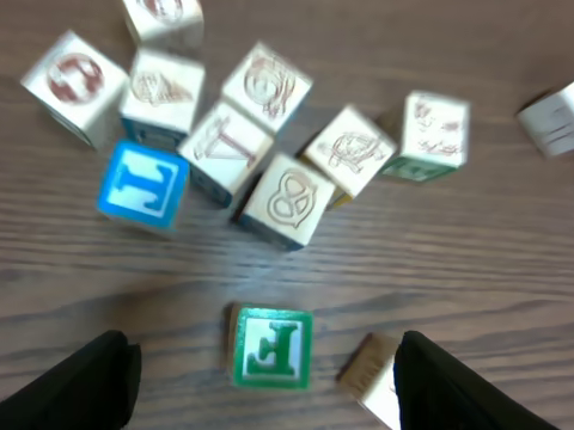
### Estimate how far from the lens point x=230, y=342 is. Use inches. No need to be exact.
7 in

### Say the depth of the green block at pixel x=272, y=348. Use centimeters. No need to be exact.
15 cm

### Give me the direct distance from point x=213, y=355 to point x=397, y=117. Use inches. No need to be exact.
5 in

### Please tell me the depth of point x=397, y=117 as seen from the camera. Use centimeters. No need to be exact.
19 cm

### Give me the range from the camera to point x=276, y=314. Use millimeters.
153 mm

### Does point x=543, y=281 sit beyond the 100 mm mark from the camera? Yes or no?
yes

